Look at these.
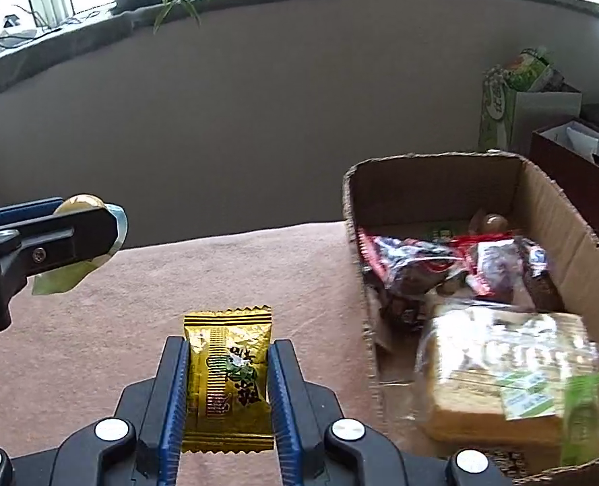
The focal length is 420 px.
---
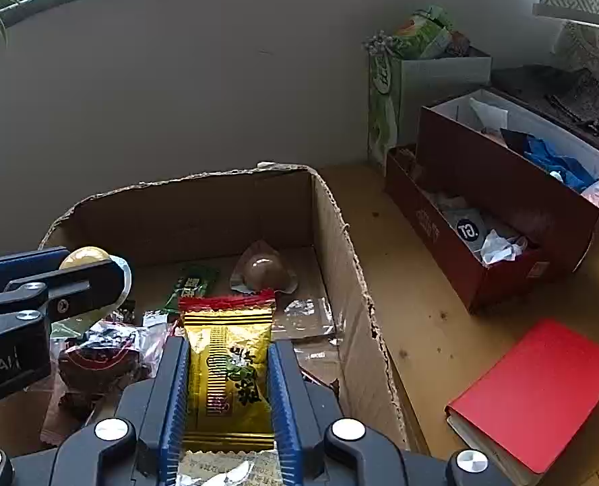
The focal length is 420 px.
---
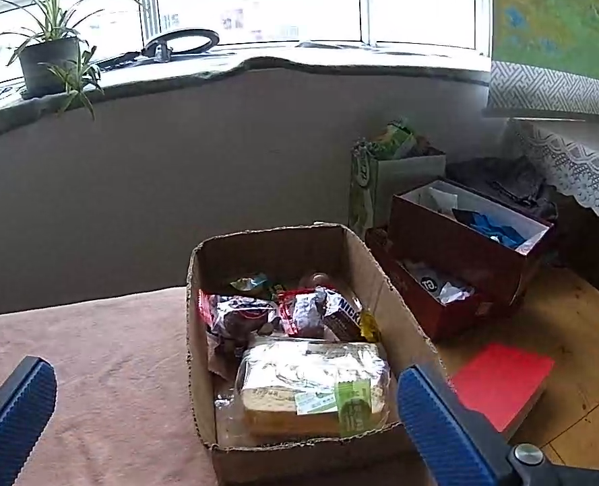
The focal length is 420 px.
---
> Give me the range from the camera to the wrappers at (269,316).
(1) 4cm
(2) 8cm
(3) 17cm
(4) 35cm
(4)
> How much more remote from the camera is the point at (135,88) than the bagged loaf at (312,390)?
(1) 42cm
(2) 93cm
(1)
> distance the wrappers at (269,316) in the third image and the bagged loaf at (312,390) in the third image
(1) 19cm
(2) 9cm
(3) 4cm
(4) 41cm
(2)
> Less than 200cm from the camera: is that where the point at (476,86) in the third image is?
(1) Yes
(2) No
(1)
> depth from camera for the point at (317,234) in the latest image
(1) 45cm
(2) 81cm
(1)
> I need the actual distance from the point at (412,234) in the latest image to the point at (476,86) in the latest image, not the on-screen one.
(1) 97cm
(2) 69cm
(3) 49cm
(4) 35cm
(3)
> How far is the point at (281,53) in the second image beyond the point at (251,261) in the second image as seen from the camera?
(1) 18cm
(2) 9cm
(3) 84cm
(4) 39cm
(4)
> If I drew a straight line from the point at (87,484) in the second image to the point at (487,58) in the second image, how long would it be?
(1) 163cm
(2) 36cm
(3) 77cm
(3)
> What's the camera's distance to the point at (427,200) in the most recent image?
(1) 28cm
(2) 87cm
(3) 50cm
(2)
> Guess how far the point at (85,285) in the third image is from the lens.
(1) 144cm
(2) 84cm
(2)
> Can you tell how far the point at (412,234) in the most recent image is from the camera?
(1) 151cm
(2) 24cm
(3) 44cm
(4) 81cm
(4)
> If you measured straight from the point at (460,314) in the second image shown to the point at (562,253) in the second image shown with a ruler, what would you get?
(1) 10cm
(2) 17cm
(2)
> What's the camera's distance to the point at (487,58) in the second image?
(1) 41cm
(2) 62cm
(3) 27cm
(2)
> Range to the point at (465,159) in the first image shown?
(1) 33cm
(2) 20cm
(1)
